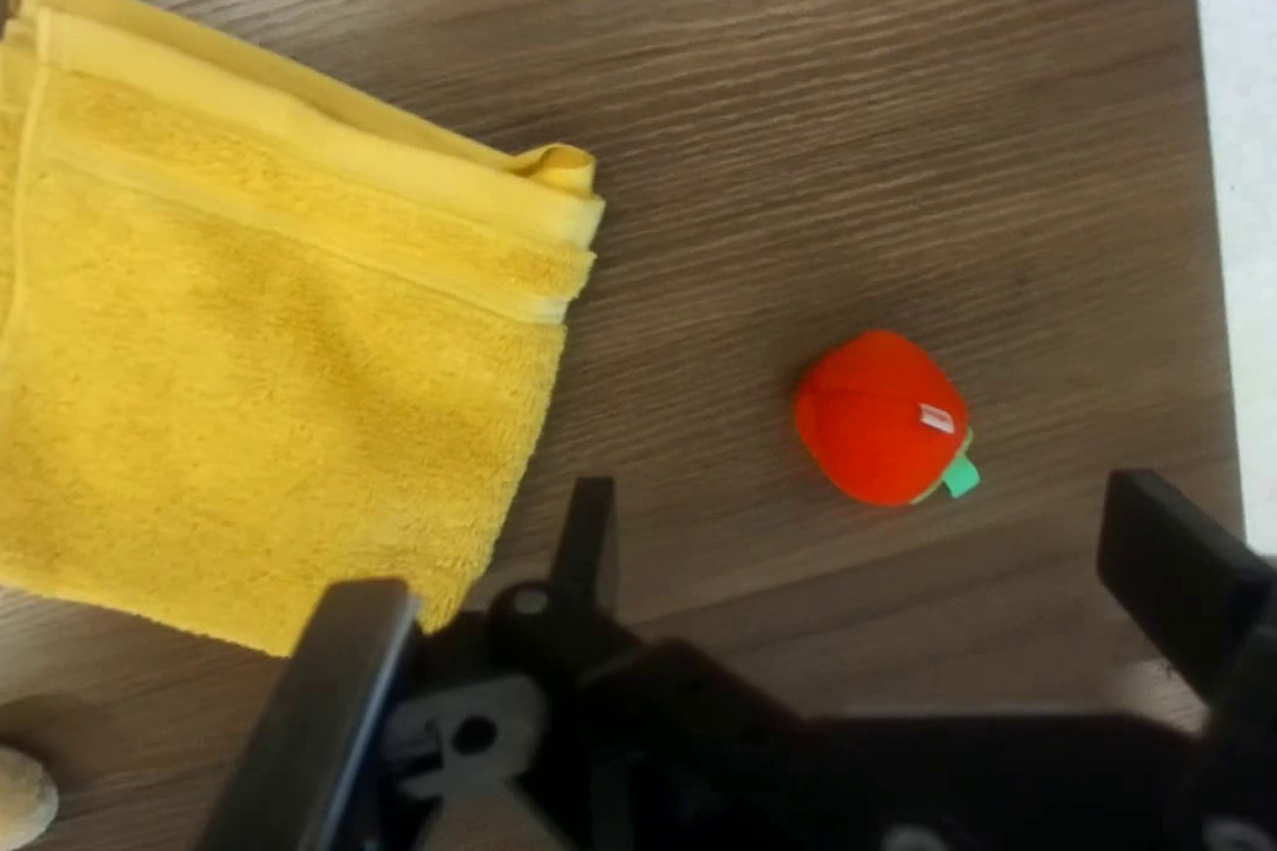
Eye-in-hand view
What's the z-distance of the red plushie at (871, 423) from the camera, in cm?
27.6 cm

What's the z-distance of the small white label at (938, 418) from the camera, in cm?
27.2 cm

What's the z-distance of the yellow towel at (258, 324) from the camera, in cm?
27.1 cm

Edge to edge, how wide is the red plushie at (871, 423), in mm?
49 mm

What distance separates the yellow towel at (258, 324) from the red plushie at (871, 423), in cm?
18.8 cm

